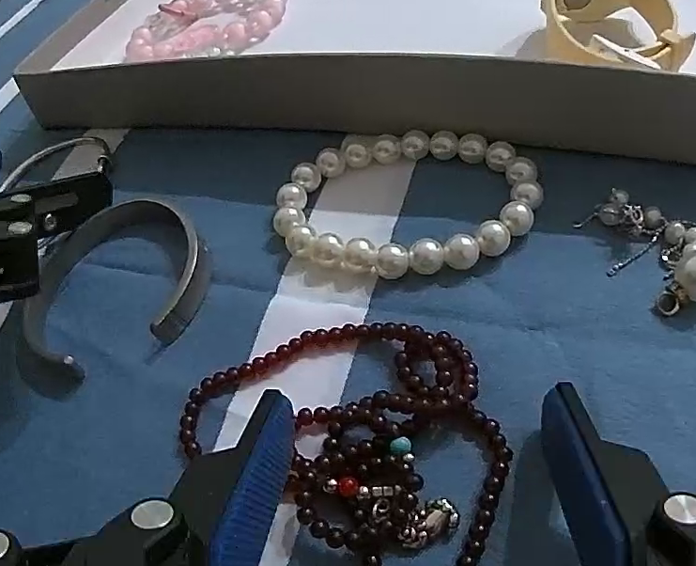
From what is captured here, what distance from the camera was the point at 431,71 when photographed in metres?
0.162

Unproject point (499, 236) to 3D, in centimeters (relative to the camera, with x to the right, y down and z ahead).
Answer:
(4.0, -1.2, 15.0)

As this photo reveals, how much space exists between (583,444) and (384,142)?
0.399 feet

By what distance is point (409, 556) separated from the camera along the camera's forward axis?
0.112 m

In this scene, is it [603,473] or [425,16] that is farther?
[425,16]

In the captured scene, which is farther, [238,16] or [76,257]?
[238,16]

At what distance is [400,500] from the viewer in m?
0.117

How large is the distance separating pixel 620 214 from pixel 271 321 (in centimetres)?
10.1

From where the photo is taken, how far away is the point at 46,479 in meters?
0.142

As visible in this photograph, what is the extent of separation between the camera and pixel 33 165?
242 mm

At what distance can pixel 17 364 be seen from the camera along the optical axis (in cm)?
16.9

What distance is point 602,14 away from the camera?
20.6 cm

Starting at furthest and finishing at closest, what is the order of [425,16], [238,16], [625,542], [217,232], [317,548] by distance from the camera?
[238,16] > [425,16] > [217,232] > [317,548] > [625,542]

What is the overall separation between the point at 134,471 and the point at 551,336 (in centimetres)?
11.2

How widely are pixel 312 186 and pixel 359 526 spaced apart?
0.345 feet

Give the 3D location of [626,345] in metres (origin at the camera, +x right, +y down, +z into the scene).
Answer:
(0.067, 0.016, 0.129)

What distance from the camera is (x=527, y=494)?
0.377 ft

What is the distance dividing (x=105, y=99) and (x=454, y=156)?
0.149m

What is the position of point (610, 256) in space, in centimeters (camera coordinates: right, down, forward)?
(7.1, -0.7, 14.6)

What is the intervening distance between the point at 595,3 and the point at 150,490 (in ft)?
0.770

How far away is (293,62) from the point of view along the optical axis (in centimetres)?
17.6

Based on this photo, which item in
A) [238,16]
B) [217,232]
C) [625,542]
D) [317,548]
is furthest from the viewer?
[238,16]

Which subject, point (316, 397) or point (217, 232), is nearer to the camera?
point (316, 397)
